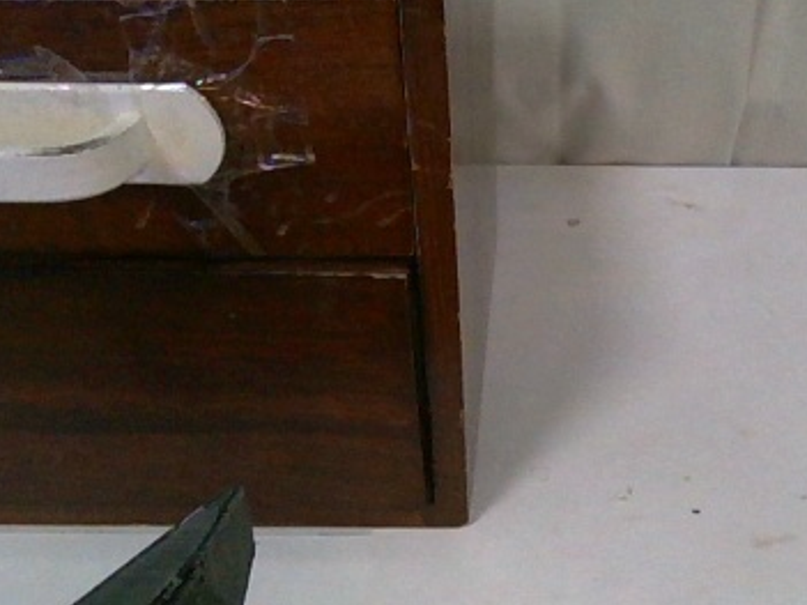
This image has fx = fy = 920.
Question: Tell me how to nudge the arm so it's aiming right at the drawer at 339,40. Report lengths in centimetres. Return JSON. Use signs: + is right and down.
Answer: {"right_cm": -6.2, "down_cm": -0.7}

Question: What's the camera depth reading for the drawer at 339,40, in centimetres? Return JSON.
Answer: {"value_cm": 24.9}

